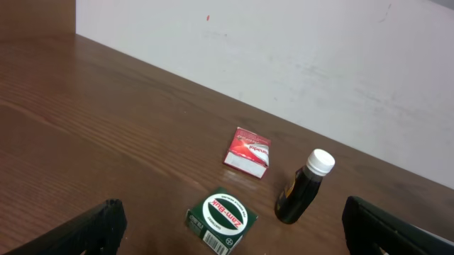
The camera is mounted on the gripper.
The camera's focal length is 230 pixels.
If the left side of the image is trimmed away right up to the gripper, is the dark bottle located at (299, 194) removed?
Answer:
no
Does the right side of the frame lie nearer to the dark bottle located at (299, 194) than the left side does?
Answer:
yes
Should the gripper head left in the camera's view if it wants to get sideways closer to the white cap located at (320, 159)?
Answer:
no
